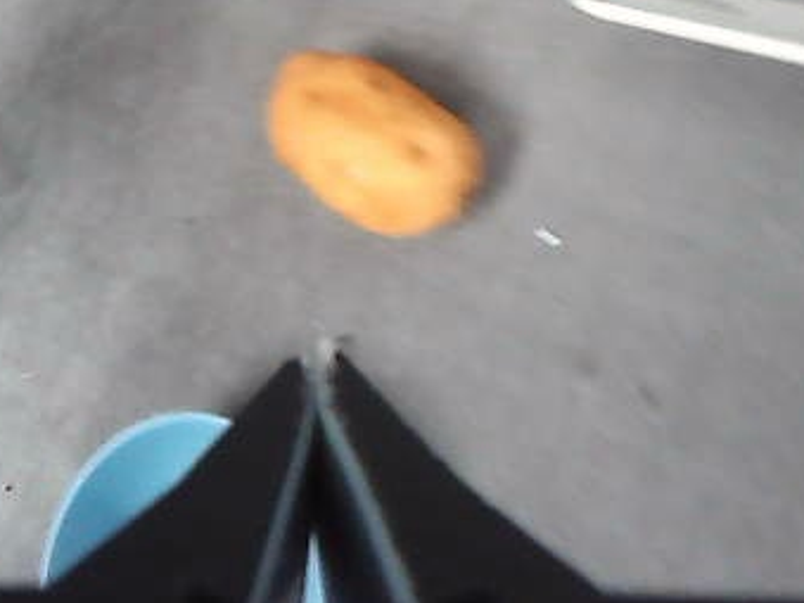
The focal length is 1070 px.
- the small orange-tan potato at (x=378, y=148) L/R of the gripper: Right
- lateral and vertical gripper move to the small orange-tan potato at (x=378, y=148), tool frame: Right 2.1 centimeters and down 6.3 centimeters
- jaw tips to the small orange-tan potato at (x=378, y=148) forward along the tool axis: 26.0 centimeters
